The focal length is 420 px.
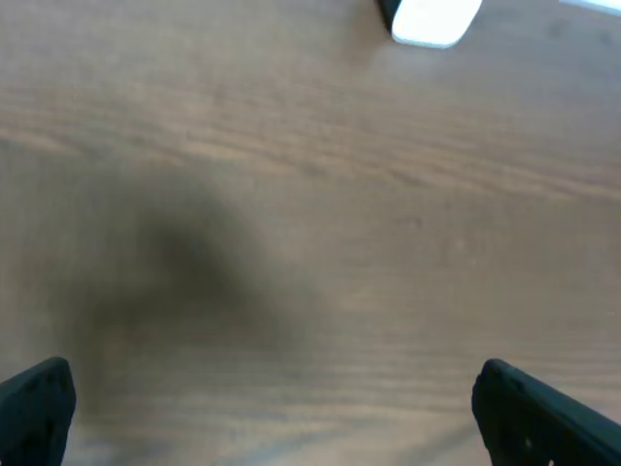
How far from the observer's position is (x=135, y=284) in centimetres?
25.4

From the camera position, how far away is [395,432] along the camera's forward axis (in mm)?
268

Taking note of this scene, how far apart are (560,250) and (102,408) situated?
1.258ft

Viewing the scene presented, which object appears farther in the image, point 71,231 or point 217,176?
point 217,176

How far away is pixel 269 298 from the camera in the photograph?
280 mm

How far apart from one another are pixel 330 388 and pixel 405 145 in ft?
0.740

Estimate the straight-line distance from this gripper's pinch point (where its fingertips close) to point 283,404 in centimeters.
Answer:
17.3

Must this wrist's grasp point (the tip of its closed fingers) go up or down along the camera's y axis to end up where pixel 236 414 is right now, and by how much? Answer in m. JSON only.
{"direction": "down", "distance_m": 0.072}

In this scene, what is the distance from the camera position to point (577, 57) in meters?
0.559

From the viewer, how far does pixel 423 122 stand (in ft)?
1.339

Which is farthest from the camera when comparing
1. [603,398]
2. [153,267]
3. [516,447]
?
[603,398]

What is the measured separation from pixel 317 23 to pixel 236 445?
0.385m

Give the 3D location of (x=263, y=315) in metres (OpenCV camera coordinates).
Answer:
(-0.031, 0.054, 0.273)

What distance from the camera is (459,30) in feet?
1.495

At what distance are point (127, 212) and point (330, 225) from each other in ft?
0.479

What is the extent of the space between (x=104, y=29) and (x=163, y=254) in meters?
0.209

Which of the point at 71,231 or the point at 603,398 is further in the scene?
the point at 603,398

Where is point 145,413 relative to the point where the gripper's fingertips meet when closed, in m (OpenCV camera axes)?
(-0.082, 0.067, 0.131)

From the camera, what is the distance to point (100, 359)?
0.229 m

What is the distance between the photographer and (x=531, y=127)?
0.459m

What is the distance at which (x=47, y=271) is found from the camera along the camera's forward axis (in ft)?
0.786

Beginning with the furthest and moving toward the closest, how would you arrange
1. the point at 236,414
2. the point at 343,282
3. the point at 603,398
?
the point at 603,398
the point at 343,282
the point at 236,414

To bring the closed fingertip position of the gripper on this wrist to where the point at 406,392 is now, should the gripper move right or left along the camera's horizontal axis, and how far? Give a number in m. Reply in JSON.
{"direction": "right", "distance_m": 0.073}

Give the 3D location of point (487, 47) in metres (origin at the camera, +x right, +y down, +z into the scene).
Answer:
(0.202, -0.214, 0.503)

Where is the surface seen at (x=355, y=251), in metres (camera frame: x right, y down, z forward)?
(0.032, 0.014, 0.318)

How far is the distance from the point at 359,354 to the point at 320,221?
0.099m

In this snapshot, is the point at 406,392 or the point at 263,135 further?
the point at 263,135
